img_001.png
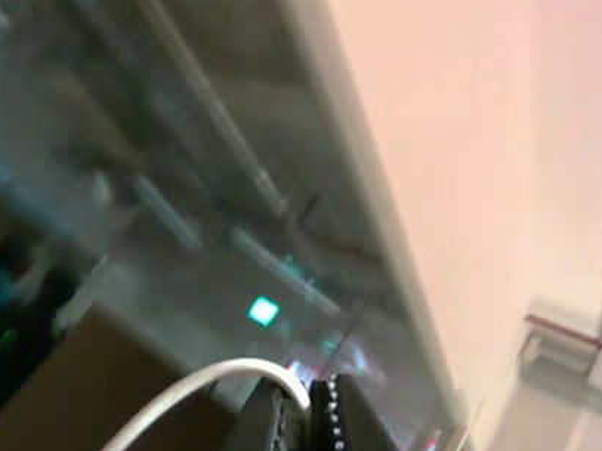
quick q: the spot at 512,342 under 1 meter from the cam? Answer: no
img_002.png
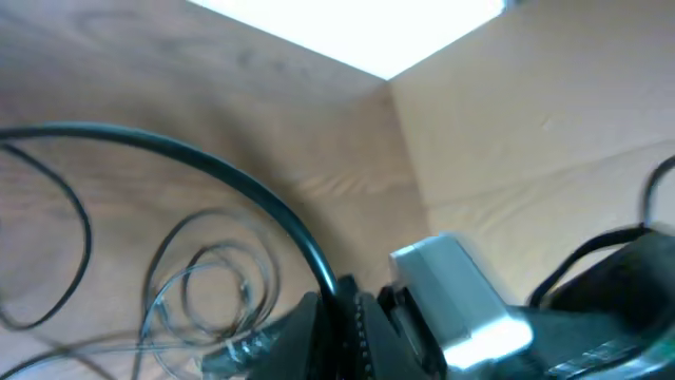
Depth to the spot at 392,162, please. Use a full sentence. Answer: From the viewpoint of this photo, the spot at 392,162 is 0.94 meters away.
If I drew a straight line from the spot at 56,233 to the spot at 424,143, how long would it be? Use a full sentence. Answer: The spot at 424,143 lies at a distance from the spot at 56,233 of about 0.85 meters.
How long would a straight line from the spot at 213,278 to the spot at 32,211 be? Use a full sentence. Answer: The distance of the spot at 213,278 from the spot at 32,211 is about 0.21 meters.
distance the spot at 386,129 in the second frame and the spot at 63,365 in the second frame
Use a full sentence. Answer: A string stretched from the spot at 386,129 in the second frame to the spot at 63,365 in the second frame would measure 0.83 meters.
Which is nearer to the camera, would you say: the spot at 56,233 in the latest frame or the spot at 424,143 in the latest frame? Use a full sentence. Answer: Between the spot at 424,143 in the latest frame and the spot at 56,233 in the latest frame, the nearer to the camera turns out to be the spot at 56,233 in the latest frame.
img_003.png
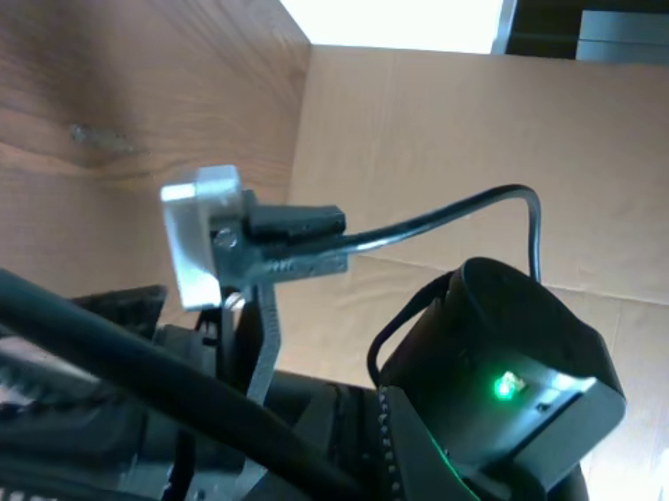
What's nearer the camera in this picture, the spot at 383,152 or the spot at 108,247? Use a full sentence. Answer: In this photo, of the spot at 383,152 and the spot at 108,247, the one closer to the camera is the spot at 108,247.
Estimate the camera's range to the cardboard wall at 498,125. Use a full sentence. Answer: The distance between the camera and the cardboard wall at 498,125 comes out to 0.82 meters.
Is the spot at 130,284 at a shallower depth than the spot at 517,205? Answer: yes
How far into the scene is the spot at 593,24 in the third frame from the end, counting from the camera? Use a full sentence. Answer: From the lens, the spot at 593,24 in the third frame from the end is about 1.41 meters away.
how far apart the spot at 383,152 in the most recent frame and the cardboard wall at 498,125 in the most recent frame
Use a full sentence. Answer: Measured in 3D, the distance from the spot at 383,152 in the most recent frame to the cardboard wall at 498,125 in the most recent frame is 0.22 meters.
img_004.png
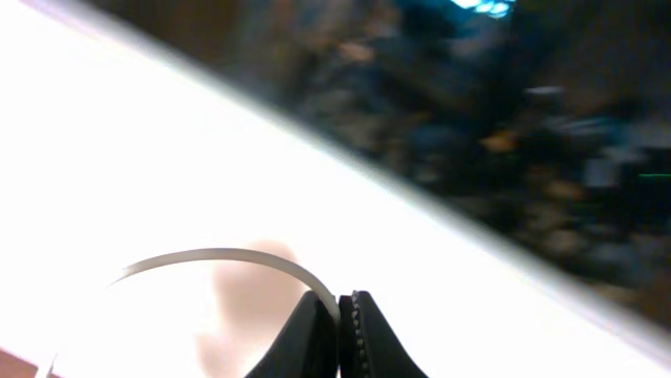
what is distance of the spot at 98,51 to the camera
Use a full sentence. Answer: The spot at 98,51 appears at a camera distance of 0.22 meters.
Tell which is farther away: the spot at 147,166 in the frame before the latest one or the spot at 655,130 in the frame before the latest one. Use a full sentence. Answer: Seen from the camera, of the spot at 147,166 in the frame before the latest one and the spot at 655,130 in the frame before the latest one the further one is the spot at 655,130 in the frame before the latest one.
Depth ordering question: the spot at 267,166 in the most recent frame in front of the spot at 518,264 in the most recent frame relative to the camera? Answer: yes
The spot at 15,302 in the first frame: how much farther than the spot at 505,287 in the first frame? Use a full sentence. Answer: The depth gap between the spot at 505,287 in the first frame and the farther spot at 15,302 in the first frame is 0.41 meters.
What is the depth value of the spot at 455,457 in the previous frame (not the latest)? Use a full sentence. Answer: The range from the camera to the spot at 455,457 in the previous frame (not the latest) is 0.15 meters.
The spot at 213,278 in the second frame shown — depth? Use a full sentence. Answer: Seen from the camera, the spot at 213,278 in the second frame shown lies at a depth of 0.46 meters.
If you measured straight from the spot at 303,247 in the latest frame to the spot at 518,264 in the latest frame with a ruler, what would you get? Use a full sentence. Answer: The actual distance between the spot at 303,247 in the latest frame and the spot at 518,264 in the latest frame is close to 0.17 meters.
